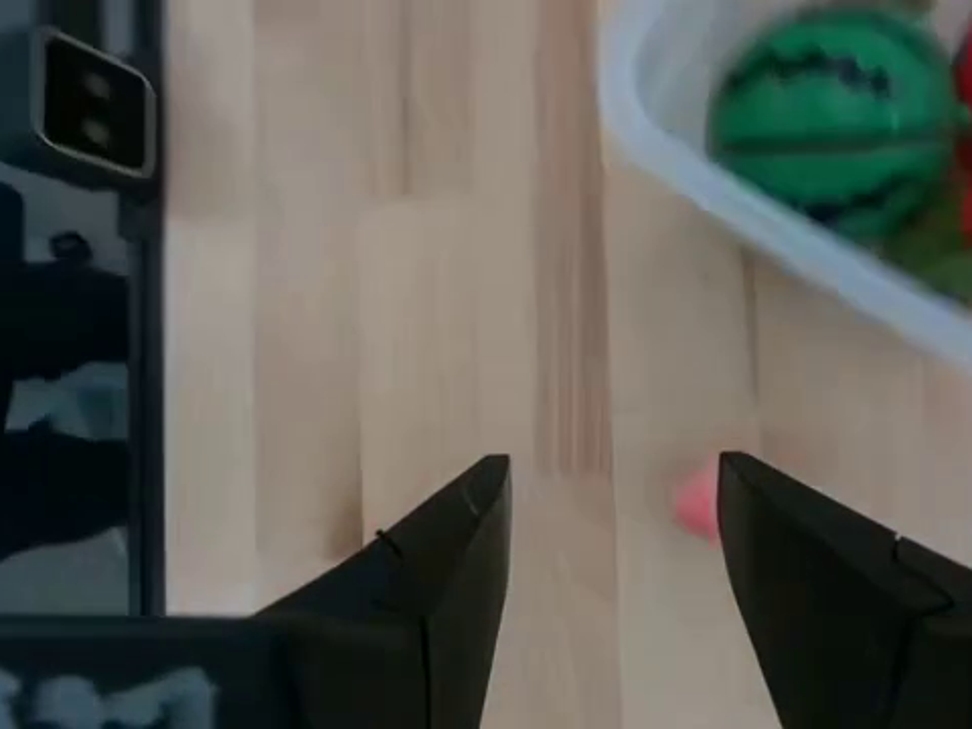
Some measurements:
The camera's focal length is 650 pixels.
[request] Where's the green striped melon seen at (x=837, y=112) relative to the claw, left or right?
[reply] right
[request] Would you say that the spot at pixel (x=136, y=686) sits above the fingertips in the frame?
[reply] no
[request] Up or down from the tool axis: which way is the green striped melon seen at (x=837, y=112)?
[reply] up
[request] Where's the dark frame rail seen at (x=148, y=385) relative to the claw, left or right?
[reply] left
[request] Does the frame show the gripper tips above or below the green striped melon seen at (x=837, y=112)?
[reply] below
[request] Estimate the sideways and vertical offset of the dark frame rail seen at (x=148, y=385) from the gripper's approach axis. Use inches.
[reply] left by 6.6 inches, then down by 1.5 inches
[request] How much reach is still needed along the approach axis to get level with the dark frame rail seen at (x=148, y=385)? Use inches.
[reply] 5.4 inches
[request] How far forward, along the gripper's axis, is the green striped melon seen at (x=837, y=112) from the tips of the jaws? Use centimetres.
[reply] 5.6 centimetres
